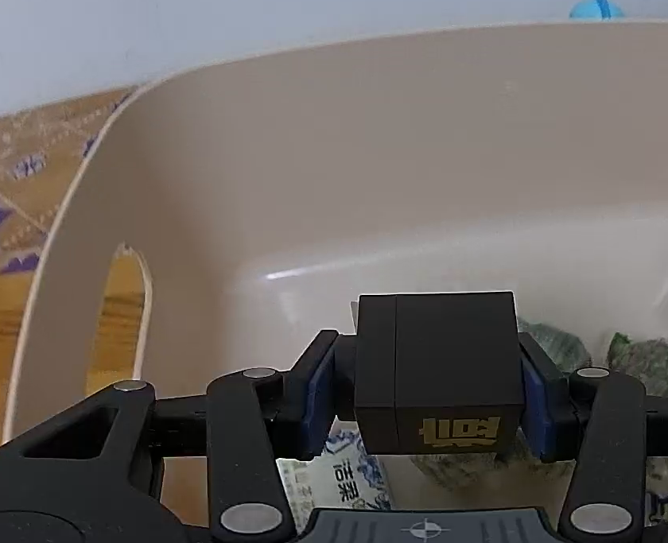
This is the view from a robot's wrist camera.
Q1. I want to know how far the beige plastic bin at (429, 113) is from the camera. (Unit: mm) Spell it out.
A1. two hundred forty millimetres

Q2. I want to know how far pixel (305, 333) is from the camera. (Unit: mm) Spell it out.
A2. two hundred seventy-five millimetres

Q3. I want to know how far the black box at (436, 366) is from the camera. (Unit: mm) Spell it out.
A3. one hundred twenty-seven millimetres

